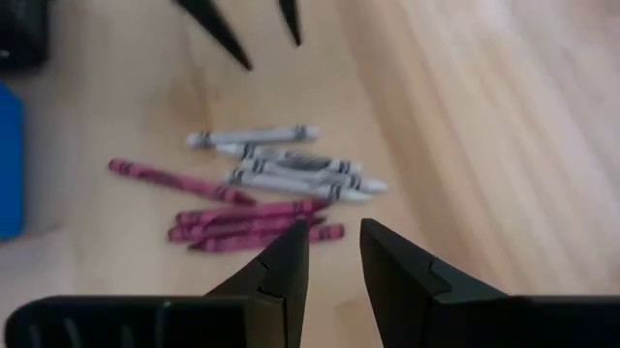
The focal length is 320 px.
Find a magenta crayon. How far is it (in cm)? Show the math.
Location: (137, 170)
Opposite edges: (109, 163), (255, 201)
Size in the image = √((255 - 109)² + (201 - 163)²) = 151 px
True size ≈ 9.3 cm
Depth = focal length · true size / size in the image = 320 · 9.3 / 151 = 19.7 cm
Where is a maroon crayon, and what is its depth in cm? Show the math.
Location: (306, 206)
Opposite edges: (176, 219), (329, 204)
Size in the image = √((329 - 176)² + (219 - 204)²) = 154 px
True size ≈ 9.1 cm
Depth = focal length · true size / size in the image = 320 · 9.1 / 154 = 18.9 cm
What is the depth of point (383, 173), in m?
0.205
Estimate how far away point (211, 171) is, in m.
0.198
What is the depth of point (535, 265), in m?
0.193
